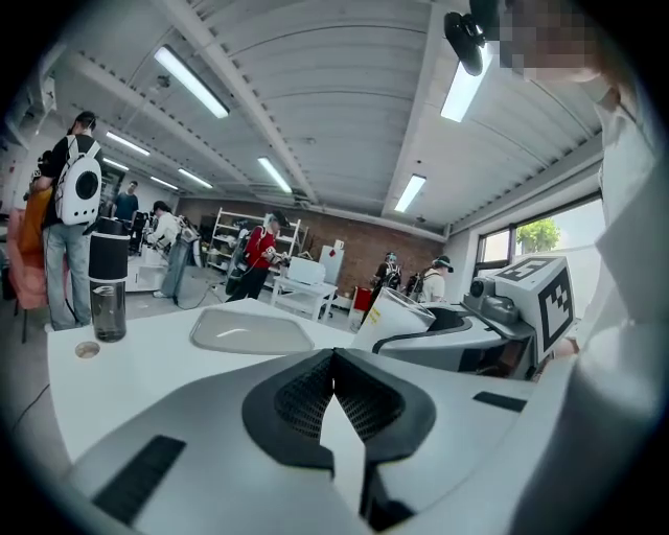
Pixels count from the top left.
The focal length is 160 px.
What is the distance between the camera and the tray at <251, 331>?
47 cm, roughly.
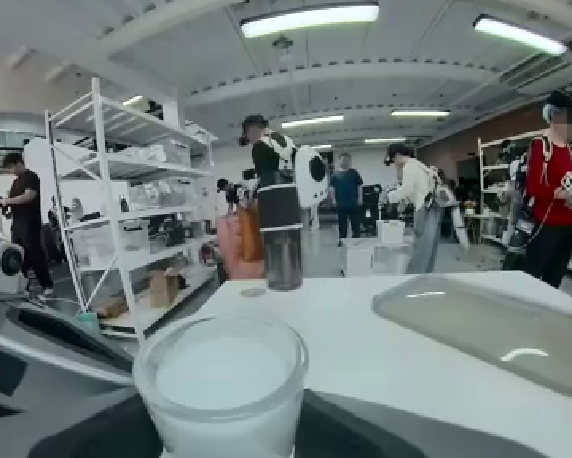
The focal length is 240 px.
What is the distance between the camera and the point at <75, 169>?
142 cm, roughly.
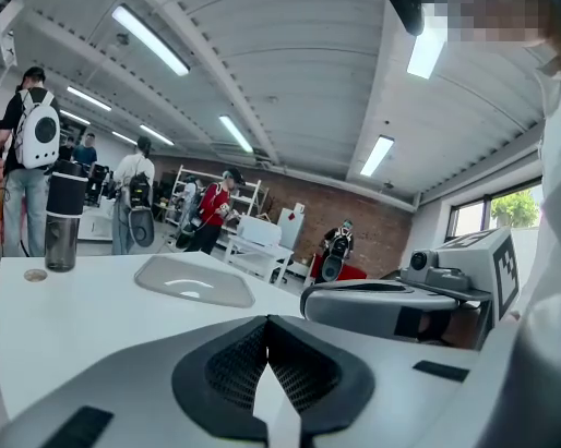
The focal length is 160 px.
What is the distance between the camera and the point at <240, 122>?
325 cm, roughly.
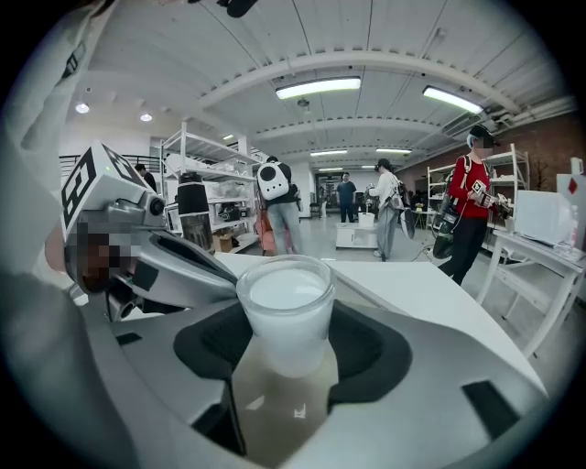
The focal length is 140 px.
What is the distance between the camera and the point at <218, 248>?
189 cm, roughly.
